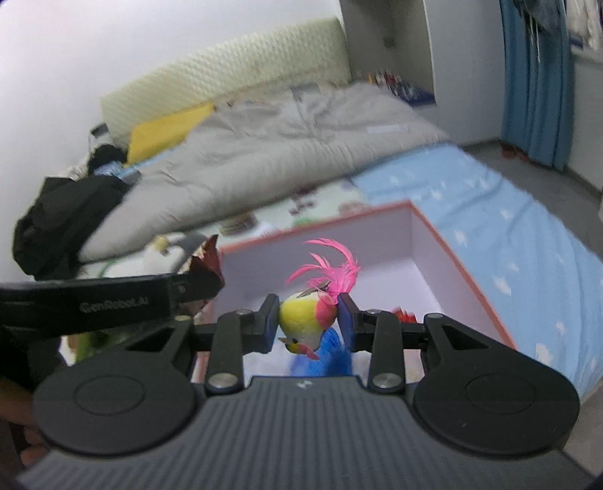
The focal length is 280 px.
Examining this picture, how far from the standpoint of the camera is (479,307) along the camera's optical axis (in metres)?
0.251

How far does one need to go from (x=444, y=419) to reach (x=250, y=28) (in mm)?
2127

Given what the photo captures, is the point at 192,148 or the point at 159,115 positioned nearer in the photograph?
the point at 192,148

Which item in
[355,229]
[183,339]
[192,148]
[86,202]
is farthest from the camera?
[192,148]

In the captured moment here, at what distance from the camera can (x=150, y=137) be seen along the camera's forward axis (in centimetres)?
156.3

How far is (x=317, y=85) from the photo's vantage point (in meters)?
1.665

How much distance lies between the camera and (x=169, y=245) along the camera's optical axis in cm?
47.7

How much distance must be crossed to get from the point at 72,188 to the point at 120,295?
107.5 centimetres

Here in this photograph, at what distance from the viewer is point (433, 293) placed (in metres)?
0.391

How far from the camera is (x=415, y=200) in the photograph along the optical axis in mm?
603

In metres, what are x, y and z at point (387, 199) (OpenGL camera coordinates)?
(0.190, 0.078, -0.628)

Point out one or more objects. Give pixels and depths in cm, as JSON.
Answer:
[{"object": "yellow toy bird", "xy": [305, 320], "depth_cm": 13.1}]

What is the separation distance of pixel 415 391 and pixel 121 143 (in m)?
2.277

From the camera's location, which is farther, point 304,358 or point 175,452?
point 304,358

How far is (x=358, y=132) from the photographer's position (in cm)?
90.6

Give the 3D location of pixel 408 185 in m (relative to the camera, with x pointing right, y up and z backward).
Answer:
(0.257, 0.118, -0.655)

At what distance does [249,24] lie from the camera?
151.8cm

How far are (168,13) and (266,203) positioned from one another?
180.4cm
